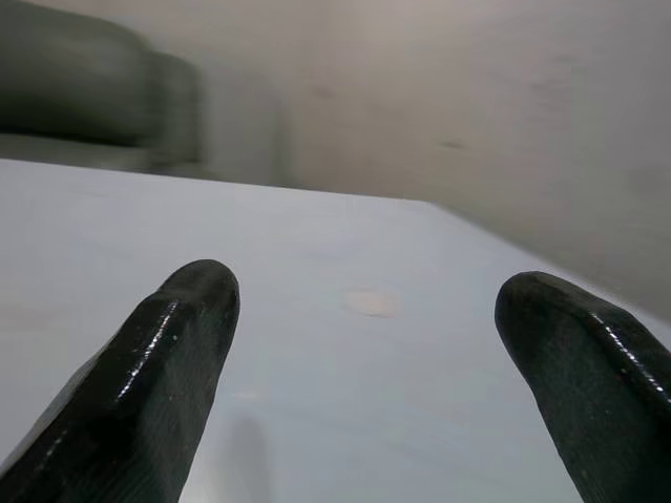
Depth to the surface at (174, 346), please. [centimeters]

7 centimeters

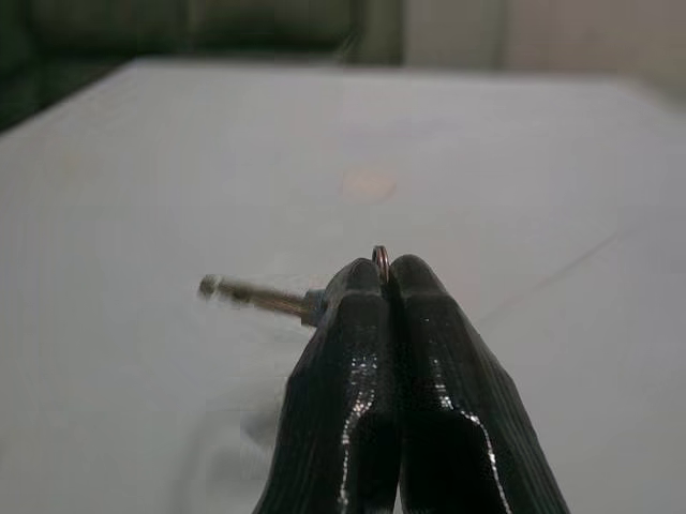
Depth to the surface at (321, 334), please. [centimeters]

7 centimeters

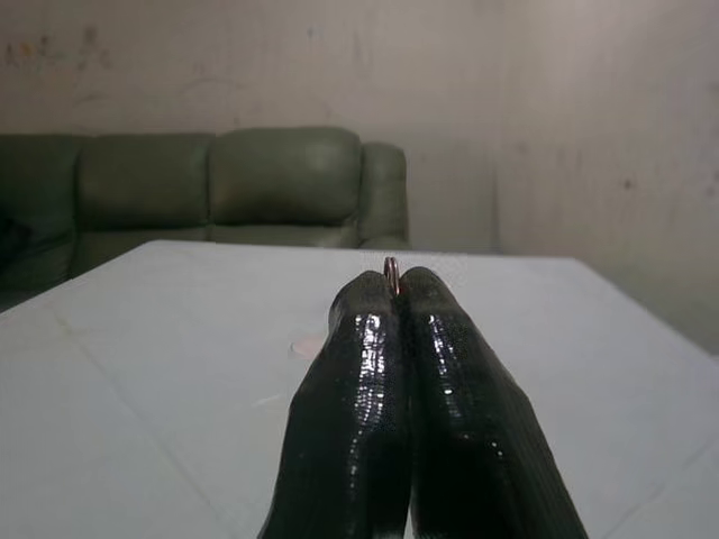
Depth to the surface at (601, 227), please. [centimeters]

90 centimeters

